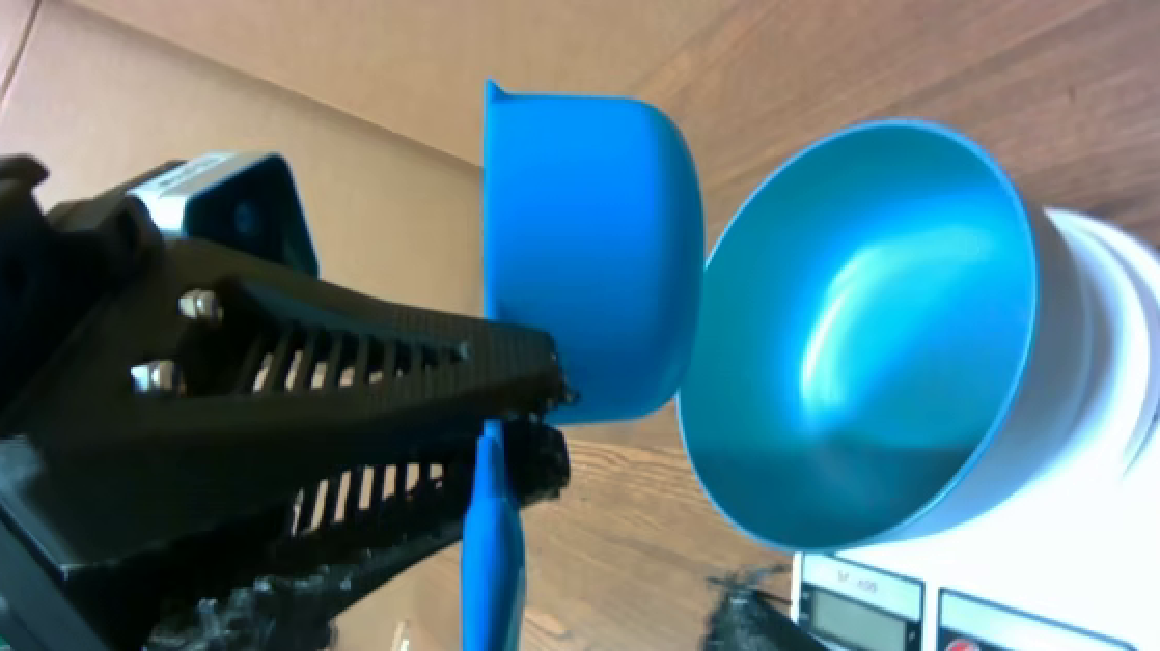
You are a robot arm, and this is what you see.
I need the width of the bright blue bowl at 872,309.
Just about 16cm.

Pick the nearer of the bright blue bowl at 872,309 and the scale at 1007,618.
The scale is nearer the lens.

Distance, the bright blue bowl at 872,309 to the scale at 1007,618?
The distance is about 14cm.

